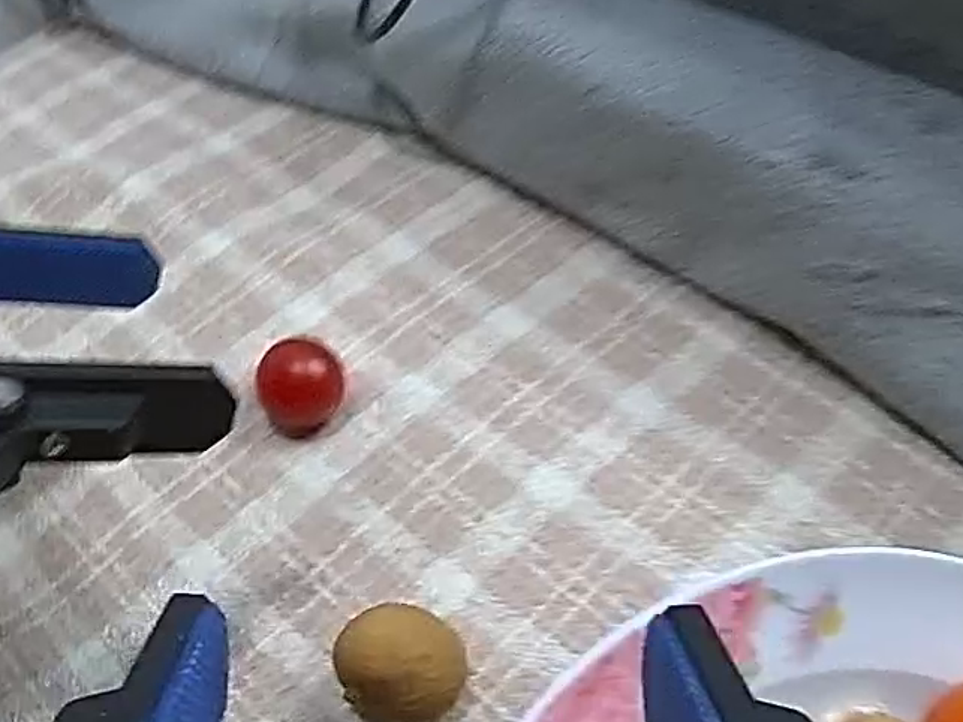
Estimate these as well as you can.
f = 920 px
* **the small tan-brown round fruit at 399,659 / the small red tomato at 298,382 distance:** 9 centimeters
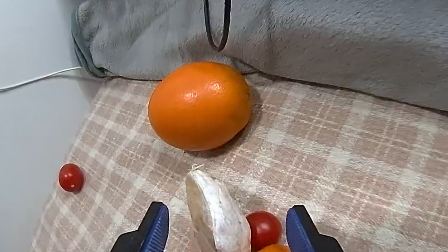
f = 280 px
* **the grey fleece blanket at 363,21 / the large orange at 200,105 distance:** 11 centimeters
